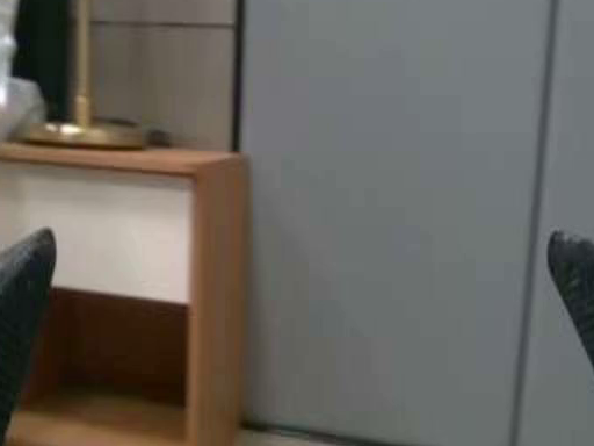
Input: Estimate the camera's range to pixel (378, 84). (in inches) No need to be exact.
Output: Maybe 43 inches.
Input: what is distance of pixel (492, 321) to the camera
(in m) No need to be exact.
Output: Roughly 1.12 meters from the viewpoint.
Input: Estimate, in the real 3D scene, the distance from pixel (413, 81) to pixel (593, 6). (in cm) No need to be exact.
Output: It comes to 31 centimeters.
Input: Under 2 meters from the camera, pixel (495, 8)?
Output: yes
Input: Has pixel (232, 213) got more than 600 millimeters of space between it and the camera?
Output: yes
